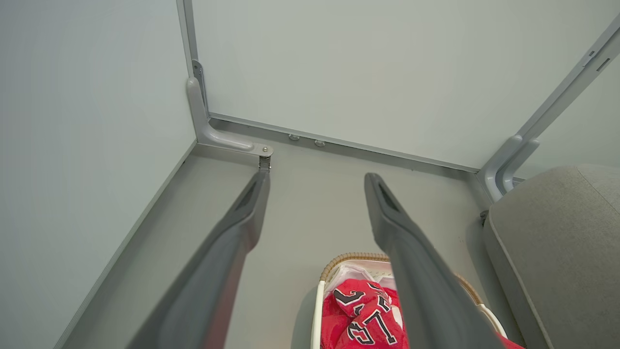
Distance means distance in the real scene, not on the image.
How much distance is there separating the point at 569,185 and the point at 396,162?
0.469 metres

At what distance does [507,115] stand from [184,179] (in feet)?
3.038

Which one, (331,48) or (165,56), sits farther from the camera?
(331,48)

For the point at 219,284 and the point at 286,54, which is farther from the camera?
the point at 286,54

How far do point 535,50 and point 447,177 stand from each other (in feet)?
1.494

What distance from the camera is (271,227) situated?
1.930 ft

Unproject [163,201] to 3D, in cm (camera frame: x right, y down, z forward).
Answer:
(-36.9, 8.9, 58.5)

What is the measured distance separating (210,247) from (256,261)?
19.76 inches

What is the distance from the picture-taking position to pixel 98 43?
291mm

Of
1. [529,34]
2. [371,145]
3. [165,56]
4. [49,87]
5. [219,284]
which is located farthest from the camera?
[371,145]

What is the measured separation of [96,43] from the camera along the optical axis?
0.944 ft

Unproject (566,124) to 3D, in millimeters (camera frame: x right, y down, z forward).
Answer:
(762, -122, 667)

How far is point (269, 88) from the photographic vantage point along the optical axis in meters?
0.663

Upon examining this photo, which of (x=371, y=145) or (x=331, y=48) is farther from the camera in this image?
(x=371, y=145)

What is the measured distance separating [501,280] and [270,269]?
549 mm

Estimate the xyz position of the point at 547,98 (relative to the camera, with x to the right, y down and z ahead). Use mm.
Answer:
(645, -185, 617)

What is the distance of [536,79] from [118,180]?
958 millimetres

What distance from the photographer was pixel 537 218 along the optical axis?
0.475 m

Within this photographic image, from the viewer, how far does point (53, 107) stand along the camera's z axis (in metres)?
0.251

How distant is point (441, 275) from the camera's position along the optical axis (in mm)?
61

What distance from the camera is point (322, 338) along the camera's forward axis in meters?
0.329

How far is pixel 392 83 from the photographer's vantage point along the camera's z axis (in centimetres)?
62.7

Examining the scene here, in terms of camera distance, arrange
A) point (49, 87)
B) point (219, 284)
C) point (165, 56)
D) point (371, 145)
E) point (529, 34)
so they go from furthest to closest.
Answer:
point (371, 145)
point (529, 34)
point (165, 56)
point (49, 87)
point (219, 284)
